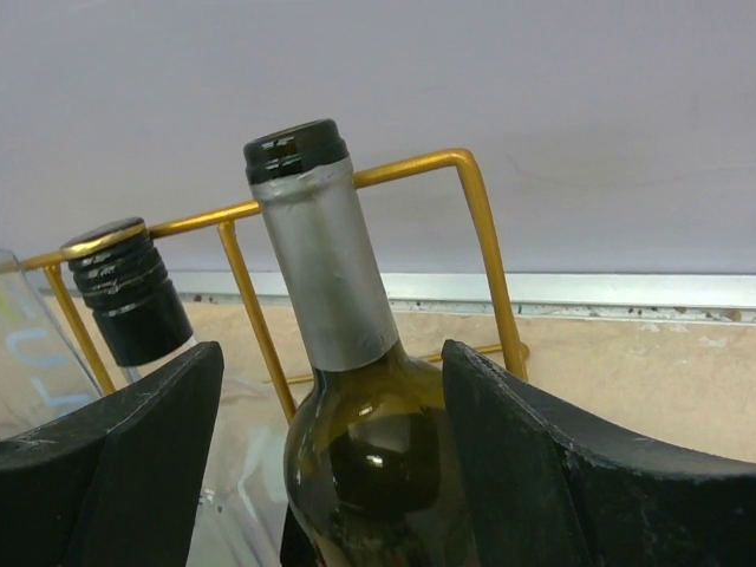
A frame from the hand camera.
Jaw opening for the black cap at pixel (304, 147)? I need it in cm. I'd estimate 1.2 centimetres.
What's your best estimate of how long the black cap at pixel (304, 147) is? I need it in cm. It measures roughly 2.6 centimetres.
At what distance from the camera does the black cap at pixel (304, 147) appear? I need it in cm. Close to 13.3 centimetres.
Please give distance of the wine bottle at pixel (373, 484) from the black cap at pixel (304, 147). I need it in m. Around 0.095 metres, point to point.
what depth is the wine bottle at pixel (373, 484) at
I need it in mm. Somewhere near 145 millimetres.
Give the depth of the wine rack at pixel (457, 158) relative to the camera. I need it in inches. Looks like 5.6 inches.
